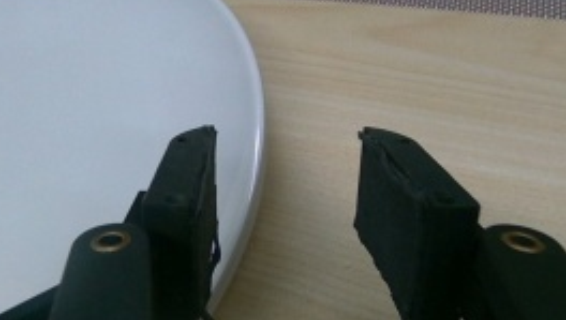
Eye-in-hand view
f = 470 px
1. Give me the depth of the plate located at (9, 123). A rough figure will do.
Maybe 19 cm.
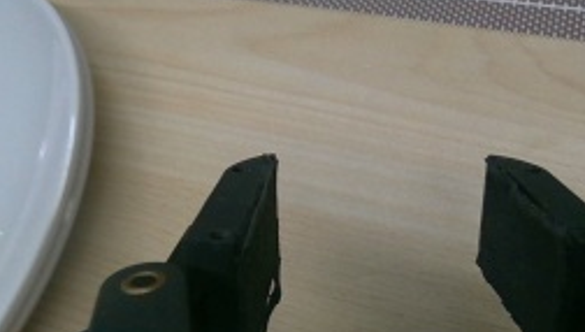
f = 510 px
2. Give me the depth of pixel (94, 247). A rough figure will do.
Maybe 15 cm.
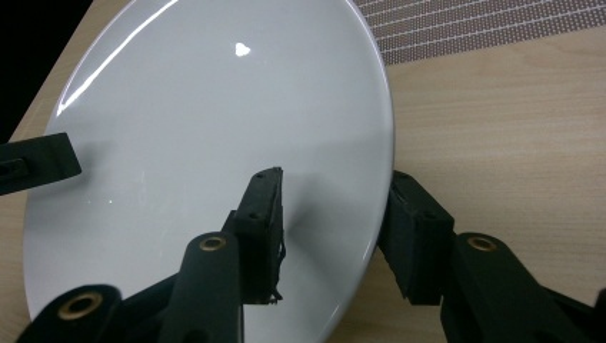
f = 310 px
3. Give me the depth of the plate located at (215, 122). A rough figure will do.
Maybe 16 cm.
